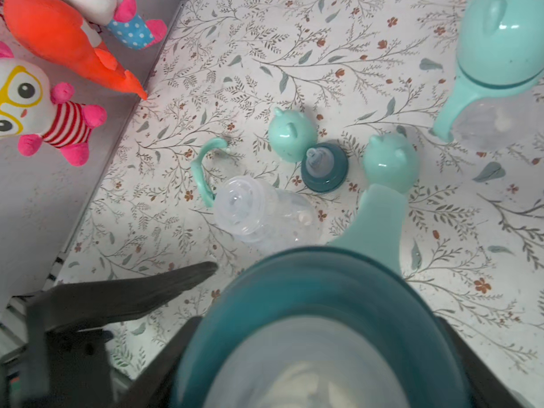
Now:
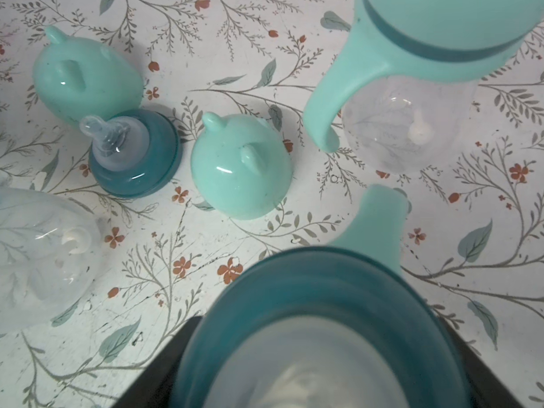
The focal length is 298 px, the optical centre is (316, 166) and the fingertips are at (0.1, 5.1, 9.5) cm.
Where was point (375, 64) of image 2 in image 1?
[471, 95]
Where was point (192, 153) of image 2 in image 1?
[360, 160]
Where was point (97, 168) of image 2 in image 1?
[307, 177]
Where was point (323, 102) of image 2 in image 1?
[445, 117]
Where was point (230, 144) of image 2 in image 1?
[386, 149]
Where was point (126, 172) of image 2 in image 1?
[325, 177]
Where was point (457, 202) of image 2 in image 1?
[538, 164]
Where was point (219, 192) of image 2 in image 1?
[383, 178]
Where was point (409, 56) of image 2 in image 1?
[487, 89]
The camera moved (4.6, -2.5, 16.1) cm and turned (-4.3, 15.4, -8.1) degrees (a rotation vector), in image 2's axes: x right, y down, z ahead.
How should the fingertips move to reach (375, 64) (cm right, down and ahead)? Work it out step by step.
In image 1: (471, 95)
Lens distortion: small, but non-square pixels can throw off triangulation
Depth ≈ 11.6 cm
Right of the camera ≈ 2.3 cm
Down from the camera ≈ -3.7 cm
Offset = (right, down, depth) - fingertips = (2.3, -3.7, 11.6) - (0.1, 5.1, 9.5) = (2.2, -8.8, 2.1) cm
Between the fingers? no
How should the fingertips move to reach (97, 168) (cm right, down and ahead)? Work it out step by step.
In image 1: (307, 177)
Lens distortion: small
Corrected for the turn = (307, 177) rotated by (4.3, -15.4, 8.1) degrees = (224, 147)
Shift in x = 224 - 97 = 127 px
Pixels from centre = 224 - 316 = -92 px
Depth = (focal length × move right - pixels from centre × move ahead) / shift = (298 × 4.6 - (-92) × 16.1) / 127 = (1370.8 - (-1481.2)) / 127 = 2852 / 127 = 22.5 cm
Right of the camera = (x - centre x) × depth / focal length = (97 - 316) × 22.5 / 298 = -16.5 cm
Down from the camera = (y - centre y) × depth / focal length = (168 - 166) × 22.5 / 298 = 0.2 cm
Offset = (right, down, depth) - fingertips = (-16.5, 0.2, 22.5) - (0.1, 5.1, 9.5) = (-16.6, -4.9, 13.0) cm
Between the fingers? no
